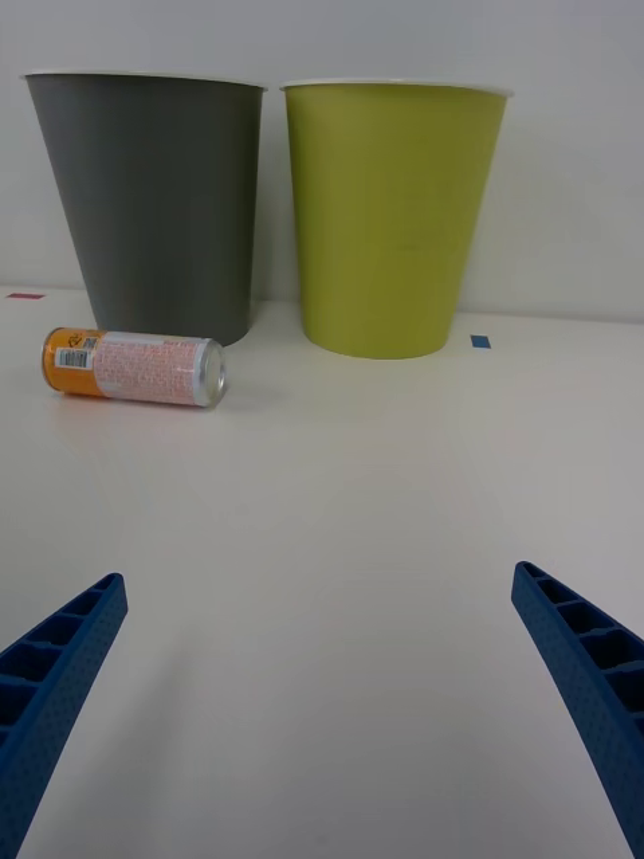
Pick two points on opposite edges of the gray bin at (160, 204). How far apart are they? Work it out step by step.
Actual size ≈ 17.1 cm
Opposite edges: (61, 202), (254, 213)
Apparent size = √((254 - 61)² + (213 - 202)²) = 193 px
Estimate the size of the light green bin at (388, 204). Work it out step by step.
Actual size ≈ 22.9 cm
Opposite edges: (396, 81), (396, 357)
Apparent size = 357 - 81 = 276 px
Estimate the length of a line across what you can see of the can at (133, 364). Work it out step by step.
Actual size ≈ 5.1 cm
Opposite edges: (131, 399), (136, 333)
Apparent size = √((136 - 131)² + (399 - 333)²) = 66 px
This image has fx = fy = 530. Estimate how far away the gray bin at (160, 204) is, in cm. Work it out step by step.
Distance from the camera = focal length × actual size / apparent size = 530 × 17.1 / 193 = 47.0 cm
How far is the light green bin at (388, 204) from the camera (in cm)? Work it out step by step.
Distance from the camera = focal length × actual size / apparent size = 530 × 22.9 / 276 = 44.0 cm
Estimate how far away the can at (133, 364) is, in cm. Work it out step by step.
Distance from the camera = focal length × actual size / apparent size = 530 × 5.1 / 66 = 41.0 cm
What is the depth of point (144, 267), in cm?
46.0
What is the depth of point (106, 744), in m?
0.191
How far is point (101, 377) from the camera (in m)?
0.399
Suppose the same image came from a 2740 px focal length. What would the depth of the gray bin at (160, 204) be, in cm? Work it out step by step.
Distance from the camera = focal length × actual size / apparent size = 2740 × 17.1 / 193 = 242.8 cm
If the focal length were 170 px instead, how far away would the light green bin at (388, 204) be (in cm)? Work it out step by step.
Distance from the camera = focal length × actual size / apparent size = 170 × 22.9 / 276 = 14.1 cm
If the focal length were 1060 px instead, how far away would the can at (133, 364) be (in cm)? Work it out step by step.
Distance from the camera = focal length × actual size / apparent size = 1060 × 5.1 / 66 = 81.9 cm
